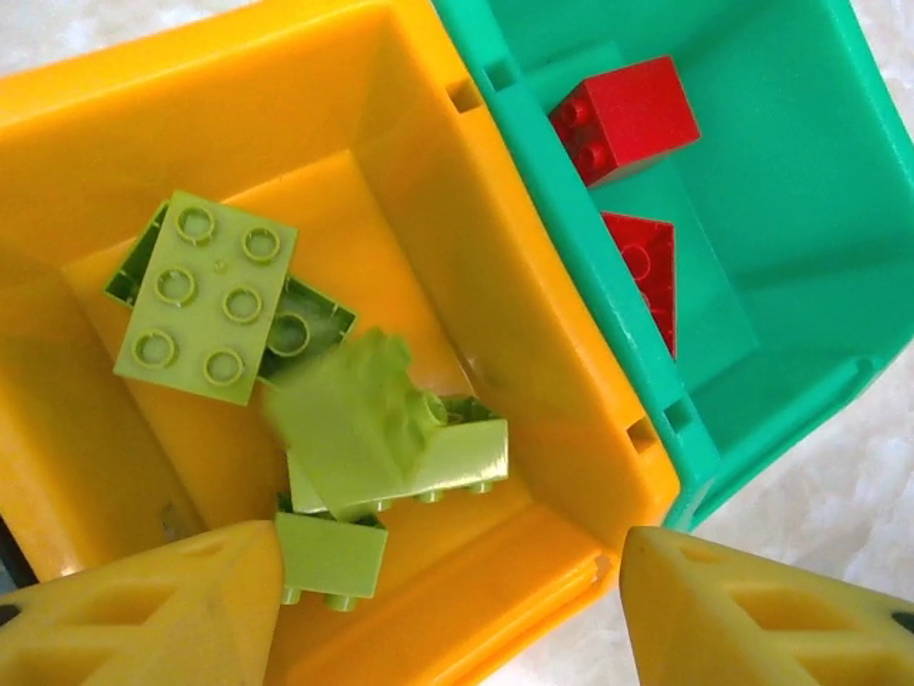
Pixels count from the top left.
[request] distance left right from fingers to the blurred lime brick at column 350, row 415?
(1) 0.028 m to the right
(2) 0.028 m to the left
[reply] (2)
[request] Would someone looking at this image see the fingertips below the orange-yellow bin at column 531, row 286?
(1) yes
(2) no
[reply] (1)
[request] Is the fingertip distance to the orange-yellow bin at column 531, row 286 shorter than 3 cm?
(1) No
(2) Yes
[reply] (1)
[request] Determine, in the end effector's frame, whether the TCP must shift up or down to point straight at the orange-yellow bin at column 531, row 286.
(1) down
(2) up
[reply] (2)
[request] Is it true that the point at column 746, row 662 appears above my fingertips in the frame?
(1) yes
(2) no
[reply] (2)
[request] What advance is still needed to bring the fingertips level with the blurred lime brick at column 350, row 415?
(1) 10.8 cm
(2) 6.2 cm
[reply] (2)
